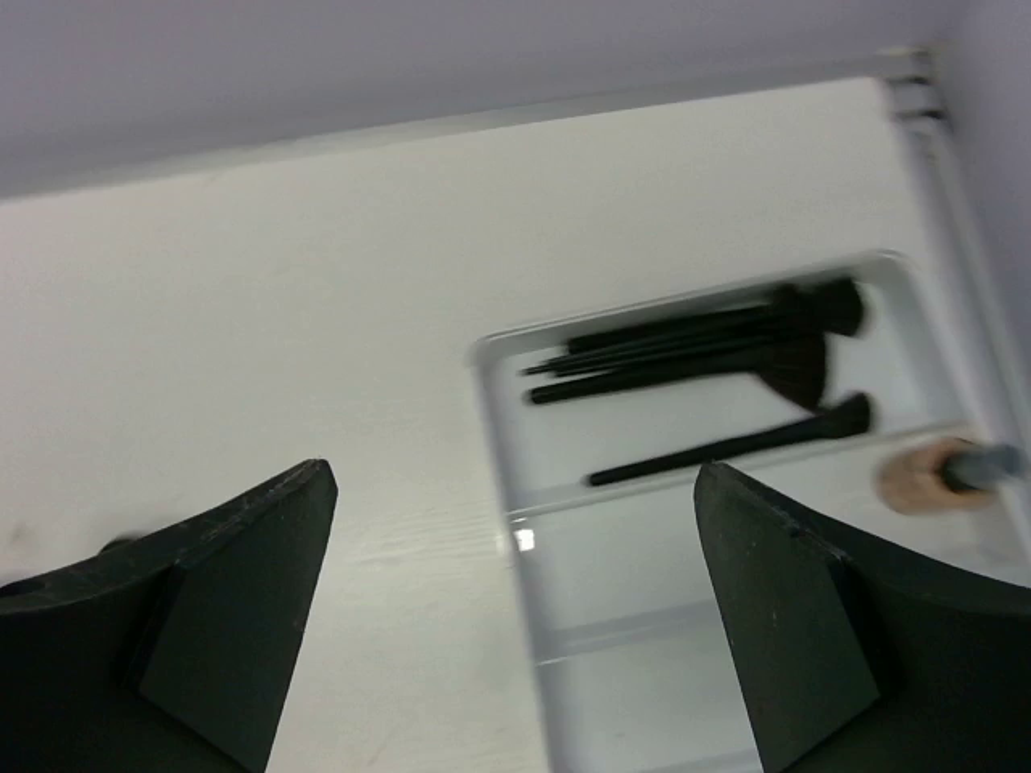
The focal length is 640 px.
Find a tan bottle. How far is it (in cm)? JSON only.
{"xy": [951, 474], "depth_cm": 30.3}
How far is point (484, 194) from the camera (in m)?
0.443
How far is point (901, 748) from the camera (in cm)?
6.9
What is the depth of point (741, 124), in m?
0.440
